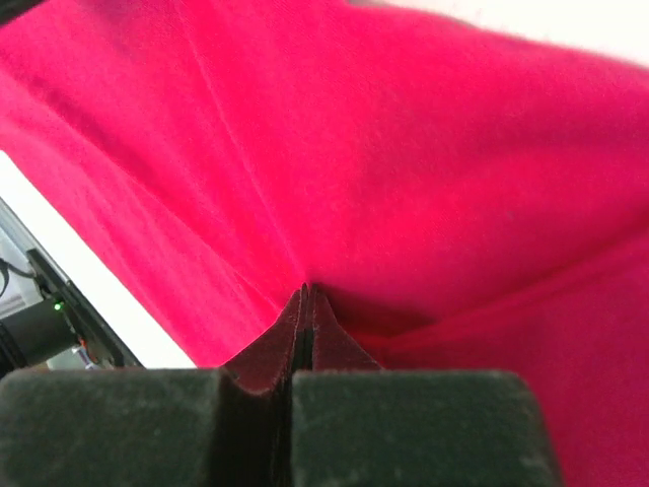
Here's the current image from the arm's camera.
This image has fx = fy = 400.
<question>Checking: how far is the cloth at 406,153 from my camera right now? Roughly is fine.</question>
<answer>I'd estimate 10 cm.</answer>
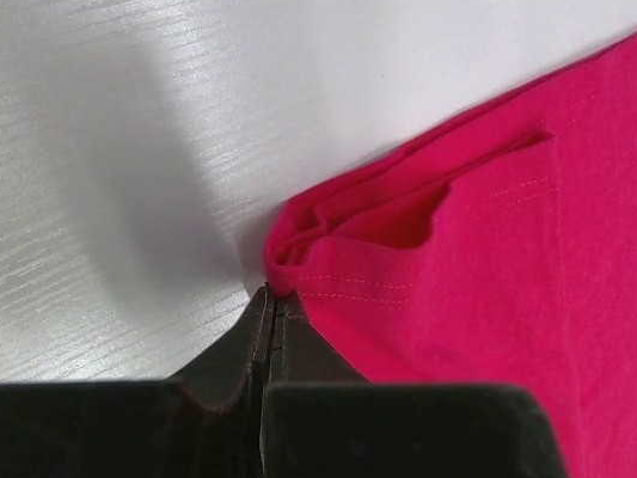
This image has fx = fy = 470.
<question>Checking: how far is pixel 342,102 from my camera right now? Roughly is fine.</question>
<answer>I'd estimate 15 cm.</answer>
